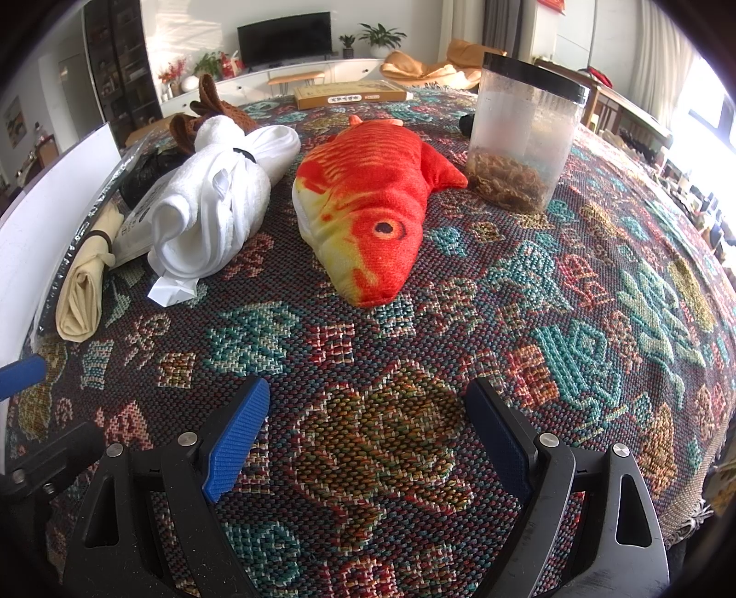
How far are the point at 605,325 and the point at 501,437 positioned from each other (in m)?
0.123

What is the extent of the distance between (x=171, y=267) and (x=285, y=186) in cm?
11.9

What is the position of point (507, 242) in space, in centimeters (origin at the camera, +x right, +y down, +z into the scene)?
(9.5, -4.1, 17.1)

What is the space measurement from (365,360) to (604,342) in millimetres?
143

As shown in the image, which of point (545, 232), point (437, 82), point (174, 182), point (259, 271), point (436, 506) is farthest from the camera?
point (437, 82)

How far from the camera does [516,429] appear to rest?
0.244ft

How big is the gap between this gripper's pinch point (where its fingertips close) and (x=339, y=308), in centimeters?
3.9

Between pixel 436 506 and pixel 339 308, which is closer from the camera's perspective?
pixel 436 506

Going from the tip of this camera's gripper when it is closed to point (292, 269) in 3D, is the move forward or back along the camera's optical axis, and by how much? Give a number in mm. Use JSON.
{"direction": "forward", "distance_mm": 32}

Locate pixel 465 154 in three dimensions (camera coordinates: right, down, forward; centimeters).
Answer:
(10.6, -15.8, 25.8)

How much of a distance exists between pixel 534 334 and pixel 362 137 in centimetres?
15.5

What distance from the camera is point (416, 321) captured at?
0.138 meters

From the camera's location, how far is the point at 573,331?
130mm

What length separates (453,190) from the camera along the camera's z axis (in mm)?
210

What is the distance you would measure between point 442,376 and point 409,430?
29 millimetres

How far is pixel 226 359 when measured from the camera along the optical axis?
12.5cm

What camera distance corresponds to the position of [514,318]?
0.137 meters

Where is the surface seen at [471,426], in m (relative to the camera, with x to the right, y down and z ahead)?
(0.045, 0.052, 0.106)

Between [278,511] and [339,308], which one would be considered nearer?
[278,511]

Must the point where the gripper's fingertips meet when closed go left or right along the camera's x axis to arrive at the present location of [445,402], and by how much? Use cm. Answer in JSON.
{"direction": "right", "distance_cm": 3.4}

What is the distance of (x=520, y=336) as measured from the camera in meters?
0.131

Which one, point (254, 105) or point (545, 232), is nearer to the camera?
point (545, 232)

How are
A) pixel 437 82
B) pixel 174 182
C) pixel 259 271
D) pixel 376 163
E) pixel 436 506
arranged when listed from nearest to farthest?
pixel 436 506 → pixel 174 182 → pixel 376 163 → pixel 259 271 → pixel 437 82

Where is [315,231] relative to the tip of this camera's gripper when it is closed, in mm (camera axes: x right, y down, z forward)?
(-25, -73, 8)

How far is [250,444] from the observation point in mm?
91

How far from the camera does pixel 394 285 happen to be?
111 millimetres
